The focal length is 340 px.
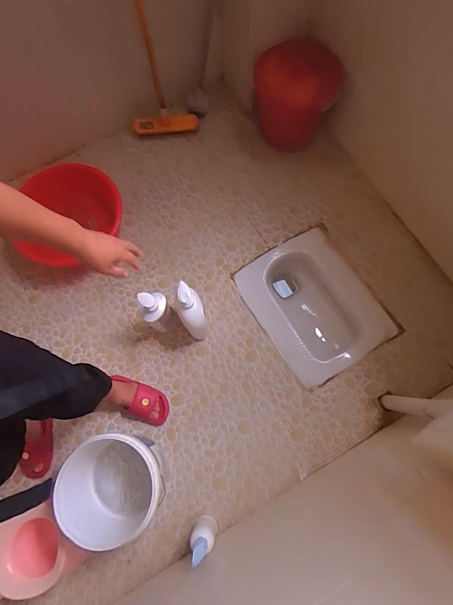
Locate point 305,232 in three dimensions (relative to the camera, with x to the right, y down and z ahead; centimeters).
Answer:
(29.7, -26.5, 126.9)

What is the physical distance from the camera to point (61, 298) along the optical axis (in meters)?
1.24

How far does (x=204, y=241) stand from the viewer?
1279mm

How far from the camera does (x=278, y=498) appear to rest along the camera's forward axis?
1.03 m

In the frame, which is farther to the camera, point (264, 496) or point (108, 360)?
point (108, 360)

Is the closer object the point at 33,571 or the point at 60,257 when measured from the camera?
the point at 33,571

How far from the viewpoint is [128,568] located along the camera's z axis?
1.00 metres

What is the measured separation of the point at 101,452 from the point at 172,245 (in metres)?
0.73

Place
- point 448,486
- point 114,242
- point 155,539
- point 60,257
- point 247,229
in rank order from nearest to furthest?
point 114,242 → point 448,486 → point 155,539 → point 60,257 → point 247,229

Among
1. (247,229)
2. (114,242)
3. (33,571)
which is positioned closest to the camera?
(114,242)

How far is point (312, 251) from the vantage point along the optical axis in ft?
4.18

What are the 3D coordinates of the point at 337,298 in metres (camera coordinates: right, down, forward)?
(0.419, -0.014, 1.268)

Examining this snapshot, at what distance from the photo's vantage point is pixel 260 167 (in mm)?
1326

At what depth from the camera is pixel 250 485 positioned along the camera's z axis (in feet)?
3.44

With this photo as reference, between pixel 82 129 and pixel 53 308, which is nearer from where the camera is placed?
pixel 53 308

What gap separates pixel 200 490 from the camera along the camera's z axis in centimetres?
105.9

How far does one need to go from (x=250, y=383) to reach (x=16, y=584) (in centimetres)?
82.2

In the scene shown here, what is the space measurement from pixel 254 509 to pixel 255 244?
881mm

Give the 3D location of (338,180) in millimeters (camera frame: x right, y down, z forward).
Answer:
(428, -465, 1283)

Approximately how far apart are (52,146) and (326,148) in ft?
3.72

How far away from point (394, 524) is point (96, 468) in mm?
802

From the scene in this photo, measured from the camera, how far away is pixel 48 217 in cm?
45.3

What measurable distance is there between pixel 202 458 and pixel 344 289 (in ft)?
2.55
